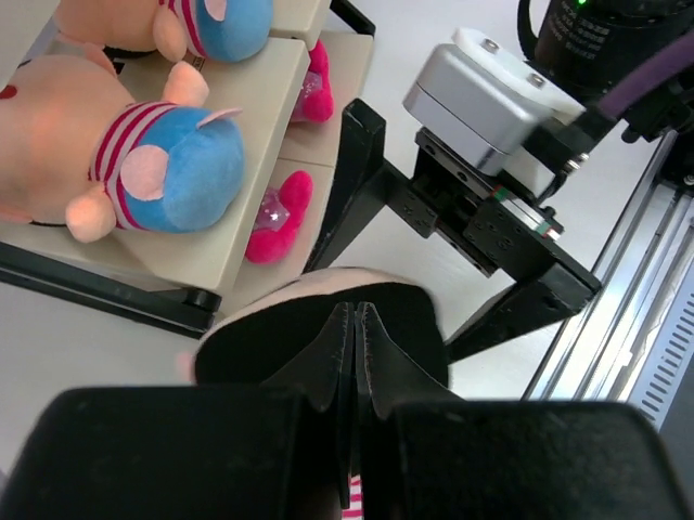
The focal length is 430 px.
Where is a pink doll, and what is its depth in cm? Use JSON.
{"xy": [94, 161], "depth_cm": 25.1}
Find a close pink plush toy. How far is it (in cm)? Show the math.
Location: (285, 205)
Endpoints: (264, 263), (296, 171)
Size in pixels = √((296 − 264)² + (263 − 171)²) = 97 px
Physical size ≈ 10.8 cm
Depth = focal length × physical size / size in pixels = 430 × 10.8 / 97 = 47.9 cm
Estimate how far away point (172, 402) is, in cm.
3.4
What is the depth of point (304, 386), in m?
0.08
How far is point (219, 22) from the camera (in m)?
0.31
